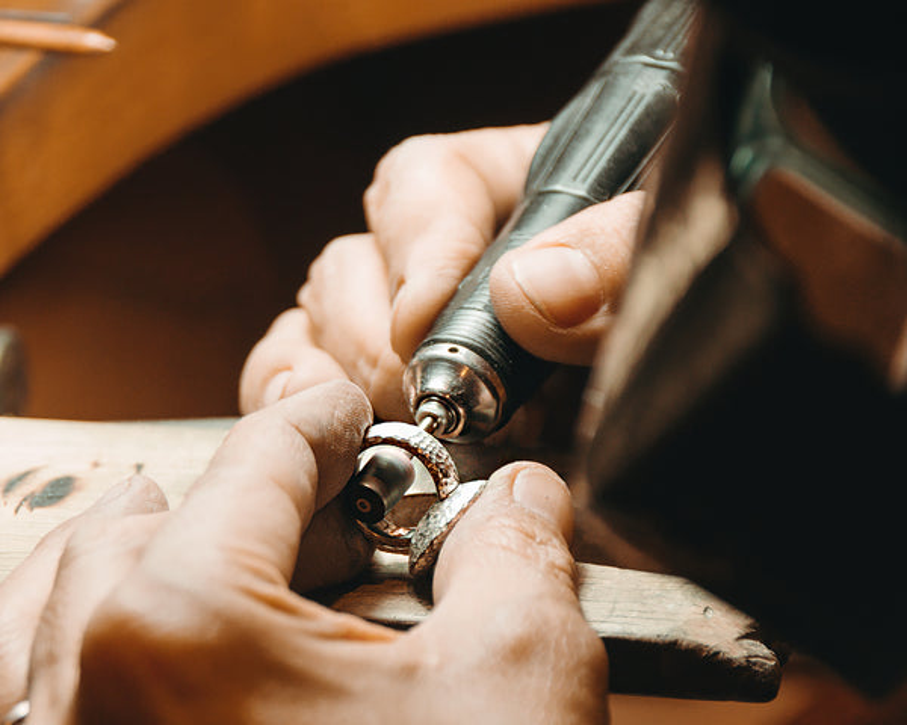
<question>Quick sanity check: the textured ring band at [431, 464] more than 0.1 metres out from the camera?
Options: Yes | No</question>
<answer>Yes</answer>
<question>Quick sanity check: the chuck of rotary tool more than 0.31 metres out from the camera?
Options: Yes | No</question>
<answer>No</answer>
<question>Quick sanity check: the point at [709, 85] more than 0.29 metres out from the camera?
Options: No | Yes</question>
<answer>No</answer>
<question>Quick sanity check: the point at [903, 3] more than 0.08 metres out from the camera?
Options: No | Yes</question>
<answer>Yes</answer>
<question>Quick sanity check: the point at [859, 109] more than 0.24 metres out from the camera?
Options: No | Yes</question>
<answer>No</answer>
